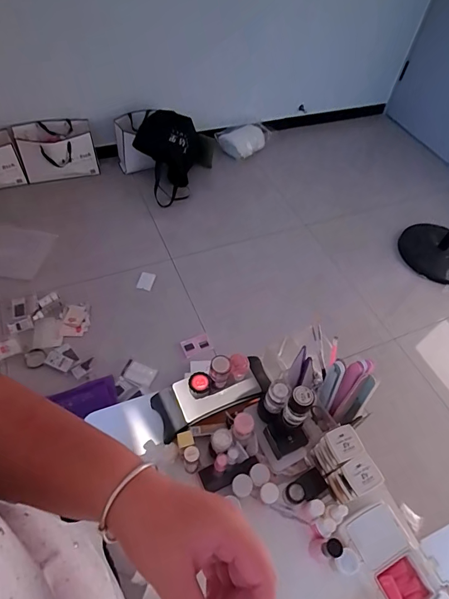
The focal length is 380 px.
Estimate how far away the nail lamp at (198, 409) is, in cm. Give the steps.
Endpoints: (161, 418), (263, 367)
True span ≈ 20.2 cm
Span in the image = sqrt((263 - 161)^2 + (418 - 367)^2) = 114 px
Depth = focal length * true span / span in the image = 380 * 20.2 / 114 = 67.3 cm
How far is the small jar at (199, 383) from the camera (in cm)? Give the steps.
Endpoints: (199, 372), (199, 398)
True span ≈ 4.4 cm
Span in the image = 398 - 372 = 26 px
Depth = focal length * true span / span in the image = 380 * 4.4 / 26 = 64.3 cm
